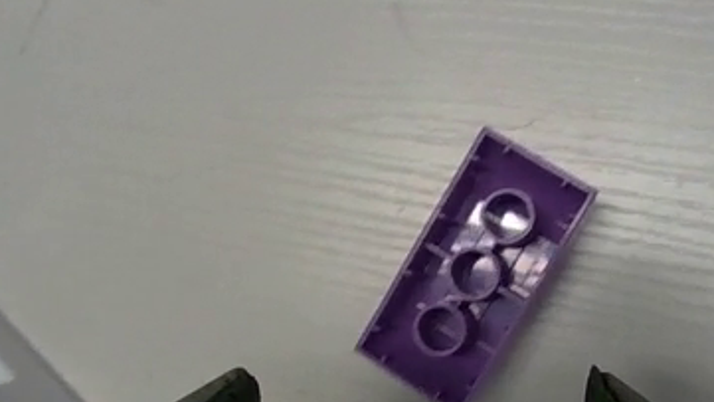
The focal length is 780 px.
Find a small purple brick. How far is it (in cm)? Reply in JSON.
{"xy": [477, 268], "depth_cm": 19.2}
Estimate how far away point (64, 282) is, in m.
0.237
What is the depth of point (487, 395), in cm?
21.1
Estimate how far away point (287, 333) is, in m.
0.222
